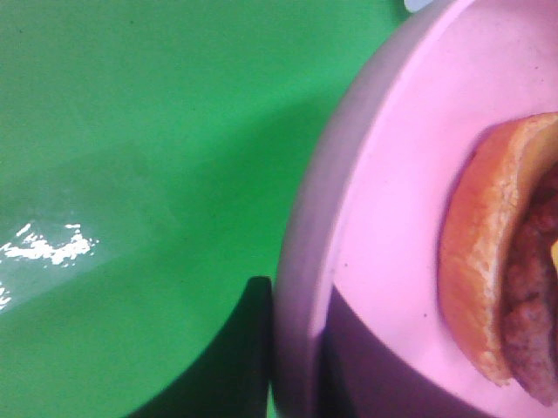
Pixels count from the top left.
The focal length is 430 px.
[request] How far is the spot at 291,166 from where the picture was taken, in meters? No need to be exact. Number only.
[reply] 0.30
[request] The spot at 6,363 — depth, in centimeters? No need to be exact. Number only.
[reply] 22
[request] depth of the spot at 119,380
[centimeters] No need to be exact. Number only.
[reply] 25
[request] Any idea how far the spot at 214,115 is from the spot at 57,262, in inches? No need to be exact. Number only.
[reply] 5
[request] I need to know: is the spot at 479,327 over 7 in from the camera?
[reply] no
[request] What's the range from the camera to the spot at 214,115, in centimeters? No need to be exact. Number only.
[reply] 26
